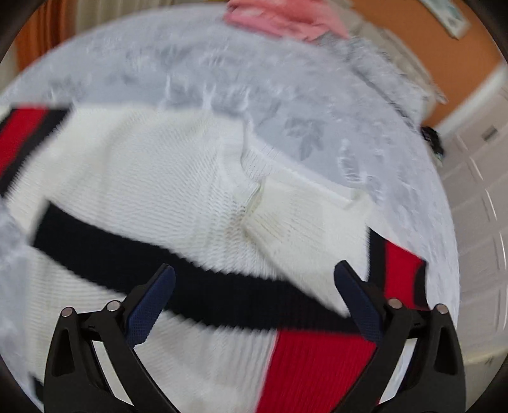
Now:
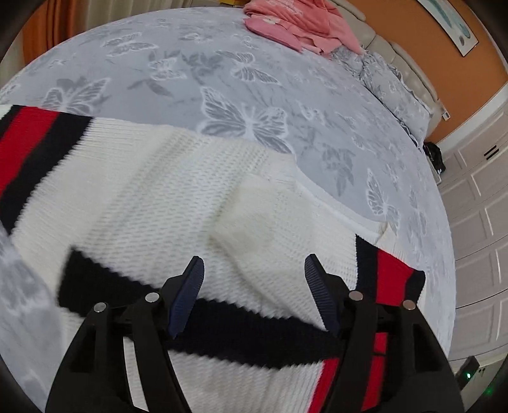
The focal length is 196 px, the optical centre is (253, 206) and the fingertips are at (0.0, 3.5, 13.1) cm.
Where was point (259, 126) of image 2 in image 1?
[218, 101]
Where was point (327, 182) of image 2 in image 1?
[288, 146]
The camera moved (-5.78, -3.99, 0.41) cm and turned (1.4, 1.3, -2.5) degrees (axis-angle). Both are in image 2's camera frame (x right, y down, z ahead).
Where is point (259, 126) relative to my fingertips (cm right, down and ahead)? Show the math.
In image 1: (218, 101)
Lens distortion: too large to triangulate
Depth ~ 24.4 cm
Right of the camera ~ 0.8 cm
Down from the camera ~ -10.6 cm
From the fingertips = (right, down, depth) - fingertips = (0.8, -10.6, 24.4) - (0.0, 3.5, 13.1) = (0.8, -14.1, 11.3) cm
Would closing now pinch that exact spot? no
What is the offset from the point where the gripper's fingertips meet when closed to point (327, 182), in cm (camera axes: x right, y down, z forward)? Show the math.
In image 1: (288, 146)
Lens distortion: too large to triangulate
Depth ~ 25.7 cm
Right of the camera ~ 10.3 cm
Down from the camera ~ -3.4 cm
From the fingertips = (right, down, depth) - fingertips = (10.3, -3.4, 25.7) - (0.0, 3.5, 13.1) = (10.3, -6.9, 12.6) cm
Would closing now pinch that exact spot? no
